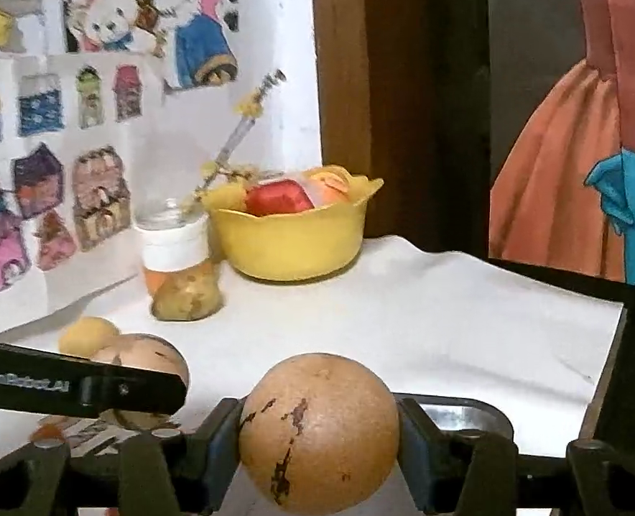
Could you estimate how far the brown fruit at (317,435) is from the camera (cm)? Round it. 11cm
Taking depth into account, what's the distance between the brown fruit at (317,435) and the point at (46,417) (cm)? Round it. 37cm
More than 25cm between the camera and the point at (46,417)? Yes
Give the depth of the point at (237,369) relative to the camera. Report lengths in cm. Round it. 47cm
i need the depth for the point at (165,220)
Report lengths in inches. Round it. 22in
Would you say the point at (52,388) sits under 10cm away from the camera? No
